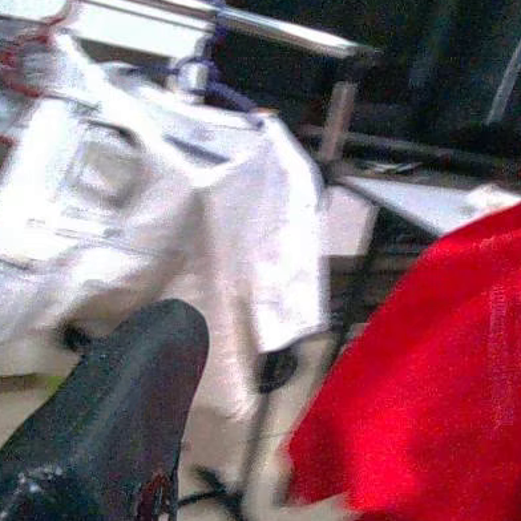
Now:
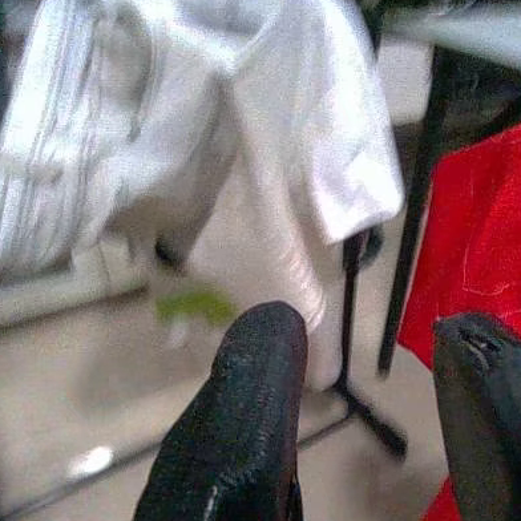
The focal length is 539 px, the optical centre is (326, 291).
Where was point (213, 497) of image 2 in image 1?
on the gripper
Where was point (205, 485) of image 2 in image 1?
on the gripper
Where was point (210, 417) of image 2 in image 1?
on the gripper
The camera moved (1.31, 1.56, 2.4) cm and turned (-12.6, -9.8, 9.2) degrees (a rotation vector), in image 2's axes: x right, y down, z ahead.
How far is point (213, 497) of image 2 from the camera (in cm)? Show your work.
Match in image 1: it moves with the camera, so can't triangulate
Depth ≈ 5.7 cm
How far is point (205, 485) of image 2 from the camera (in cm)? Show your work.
Match in image 1: it moves with the camera, so can't triangulate
Depth ≈ 5.9 cm
